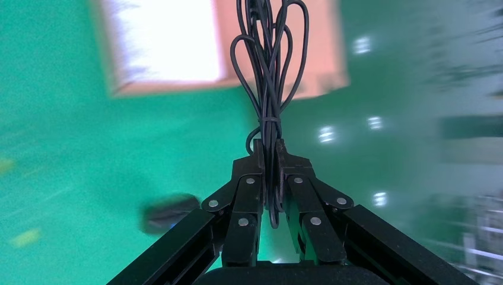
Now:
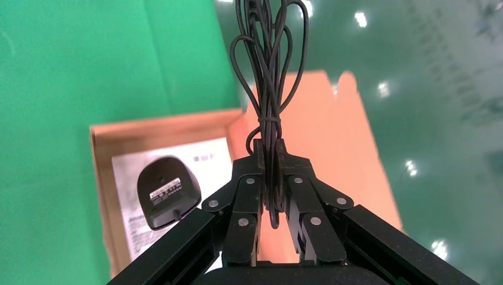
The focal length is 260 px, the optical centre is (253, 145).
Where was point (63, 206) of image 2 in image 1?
out of view
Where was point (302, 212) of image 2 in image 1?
on the gripper
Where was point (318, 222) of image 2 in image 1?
on the gripper
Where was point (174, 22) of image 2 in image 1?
out of view
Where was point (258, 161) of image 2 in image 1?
on the gripper
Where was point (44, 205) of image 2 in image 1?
out of view
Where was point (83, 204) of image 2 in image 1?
out of view
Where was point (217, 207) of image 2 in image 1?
on the gripper
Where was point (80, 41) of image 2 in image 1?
out of view
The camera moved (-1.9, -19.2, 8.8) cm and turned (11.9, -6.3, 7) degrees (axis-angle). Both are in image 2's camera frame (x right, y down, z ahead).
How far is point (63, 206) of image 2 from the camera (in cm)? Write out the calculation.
In image 1: out of view, so can't triangulate
Depth by eye ≈ 26.4 cm
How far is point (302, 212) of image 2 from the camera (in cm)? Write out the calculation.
In image 1: it moves with the camera, so can't triangulate
Depth by eye ≈ 9.3 cm
